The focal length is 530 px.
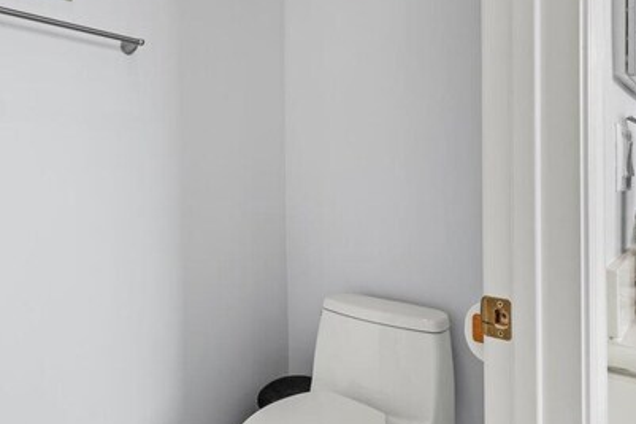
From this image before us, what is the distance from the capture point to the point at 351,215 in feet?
5.92

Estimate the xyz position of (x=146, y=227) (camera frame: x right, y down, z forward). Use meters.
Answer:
(-0.50, 0.04, 1.51)

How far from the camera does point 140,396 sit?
1515mm

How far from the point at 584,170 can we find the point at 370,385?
3.51 ft

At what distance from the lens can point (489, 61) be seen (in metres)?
0.75

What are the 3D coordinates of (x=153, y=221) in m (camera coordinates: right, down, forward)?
(-0.49, 0.03, 1.53)

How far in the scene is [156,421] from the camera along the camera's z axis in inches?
61.5

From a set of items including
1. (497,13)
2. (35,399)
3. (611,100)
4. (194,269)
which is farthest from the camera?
(194,269)

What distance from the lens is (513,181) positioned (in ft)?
2.41

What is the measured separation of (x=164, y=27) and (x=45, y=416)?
3.61 ft

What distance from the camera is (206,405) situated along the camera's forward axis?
5.63 ft

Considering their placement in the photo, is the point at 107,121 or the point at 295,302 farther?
the point at 295,302

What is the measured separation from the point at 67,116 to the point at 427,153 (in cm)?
102

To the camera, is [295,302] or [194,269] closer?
[194,269]

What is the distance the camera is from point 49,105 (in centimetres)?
128

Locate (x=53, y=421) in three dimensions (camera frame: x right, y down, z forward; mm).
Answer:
(-670, 527, 1328)

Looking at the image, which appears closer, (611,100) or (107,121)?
(611,100)

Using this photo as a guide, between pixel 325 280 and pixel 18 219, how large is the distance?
1.01 m

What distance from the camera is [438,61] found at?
157cm

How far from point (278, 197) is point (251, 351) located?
1.82 feet

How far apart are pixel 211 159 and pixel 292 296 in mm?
617

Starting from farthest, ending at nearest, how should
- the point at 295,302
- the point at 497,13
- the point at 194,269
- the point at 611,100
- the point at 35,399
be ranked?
the point at 295,302
the point at 194,269
the point at 35,399
the point at 611,100
the point at 497,13

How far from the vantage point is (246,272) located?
183cm
